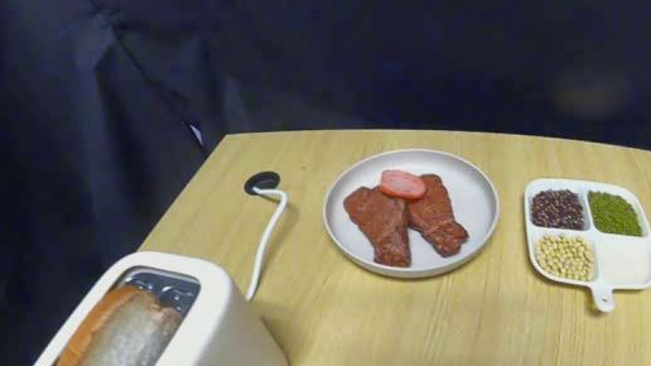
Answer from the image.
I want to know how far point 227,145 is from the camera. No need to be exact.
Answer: 76 cm
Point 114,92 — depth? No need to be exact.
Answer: 84 cm
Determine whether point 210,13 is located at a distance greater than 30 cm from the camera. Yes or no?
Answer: Yes
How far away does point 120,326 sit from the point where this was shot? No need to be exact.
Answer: 18 cm
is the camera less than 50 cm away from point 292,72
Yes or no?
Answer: No
